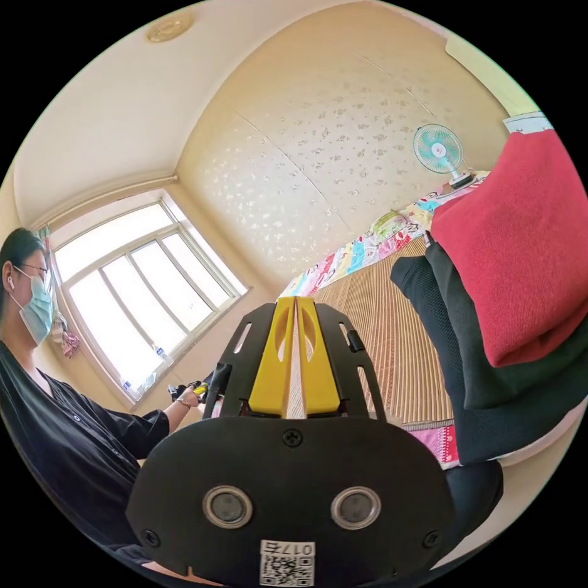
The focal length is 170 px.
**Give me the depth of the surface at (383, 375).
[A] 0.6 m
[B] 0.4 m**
[B] 0.4 m

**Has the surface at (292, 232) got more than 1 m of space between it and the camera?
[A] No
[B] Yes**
[B] Yes

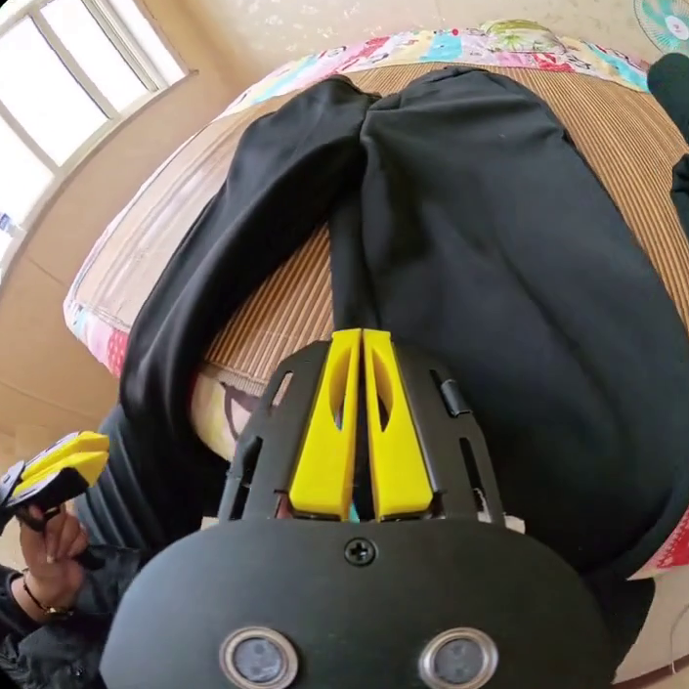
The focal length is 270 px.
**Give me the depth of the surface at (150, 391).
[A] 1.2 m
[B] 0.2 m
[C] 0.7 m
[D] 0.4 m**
[B] 0.2 m

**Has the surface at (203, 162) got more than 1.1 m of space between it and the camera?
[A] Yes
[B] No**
[B] No

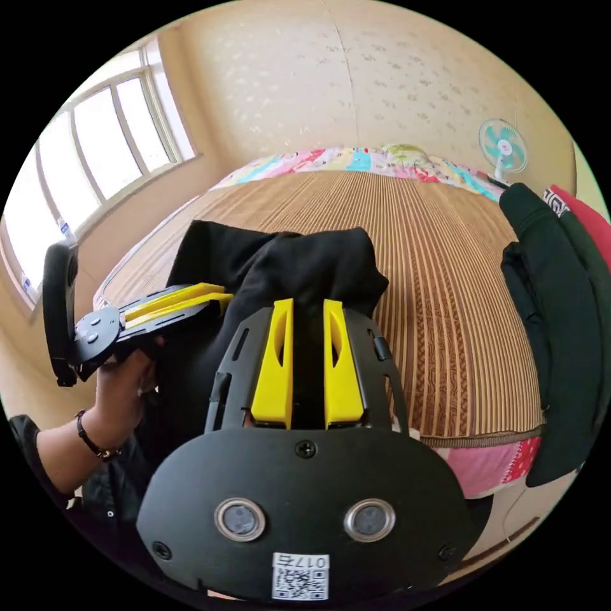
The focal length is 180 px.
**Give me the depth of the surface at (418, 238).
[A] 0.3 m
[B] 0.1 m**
[A] 0.3 m

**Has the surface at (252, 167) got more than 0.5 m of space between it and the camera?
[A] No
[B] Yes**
[B] Yes

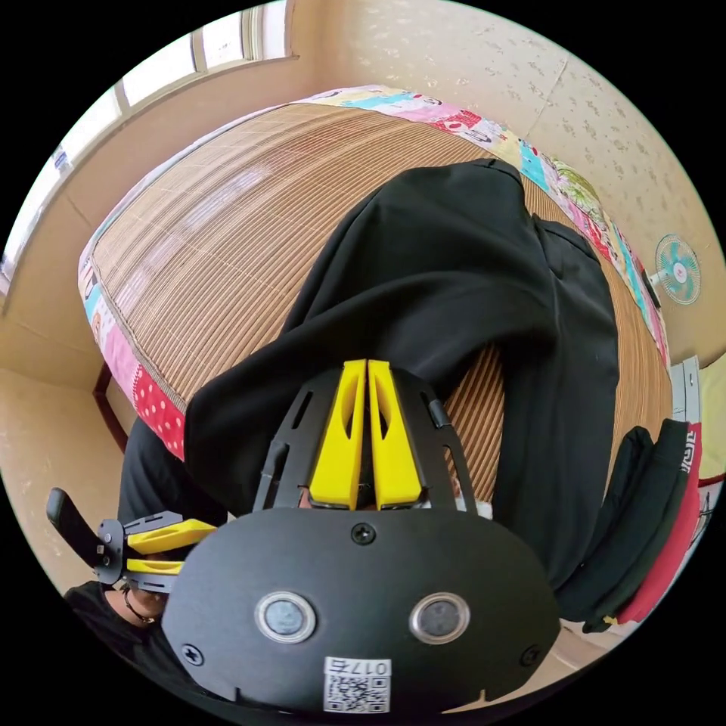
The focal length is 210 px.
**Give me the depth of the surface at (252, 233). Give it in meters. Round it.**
0.2 m

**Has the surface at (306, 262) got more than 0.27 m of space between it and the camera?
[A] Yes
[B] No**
[B] No

